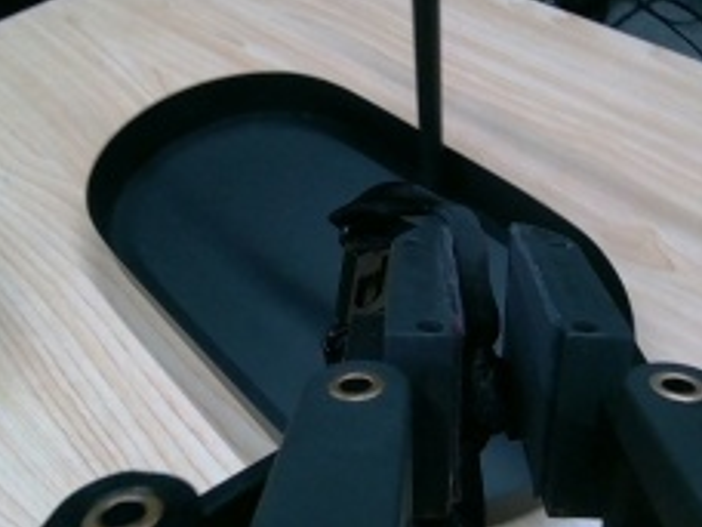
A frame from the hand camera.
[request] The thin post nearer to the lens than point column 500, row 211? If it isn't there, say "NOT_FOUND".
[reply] Yes.
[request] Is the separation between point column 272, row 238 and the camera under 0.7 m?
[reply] Yes.
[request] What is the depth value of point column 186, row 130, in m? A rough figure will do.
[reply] Approximately 0.41 m.
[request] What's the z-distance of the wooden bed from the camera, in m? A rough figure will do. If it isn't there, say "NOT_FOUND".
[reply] NOT_FOUND
